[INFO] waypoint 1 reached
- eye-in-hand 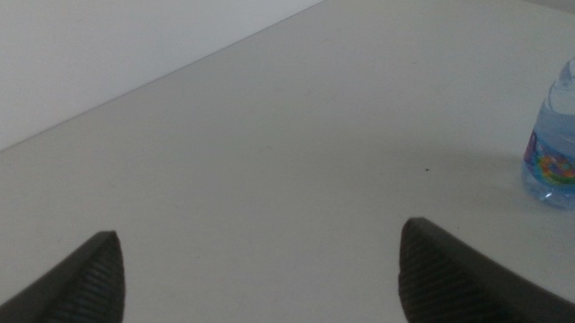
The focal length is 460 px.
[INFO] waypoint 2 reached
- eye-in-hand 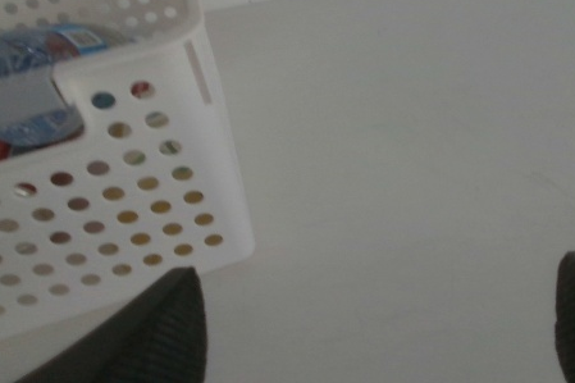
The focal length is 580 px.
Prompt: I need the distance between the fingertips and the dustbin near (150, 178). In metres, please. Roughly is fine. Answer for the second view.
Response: 0.17 m

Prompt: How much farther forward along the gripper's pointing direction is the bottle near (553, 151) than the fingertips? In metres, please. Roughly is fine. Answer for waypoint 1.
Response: 0.21 m

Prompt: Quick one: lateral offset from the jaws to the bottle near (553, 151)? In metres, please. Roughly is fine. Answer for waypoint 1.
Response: 0.22 m to the right

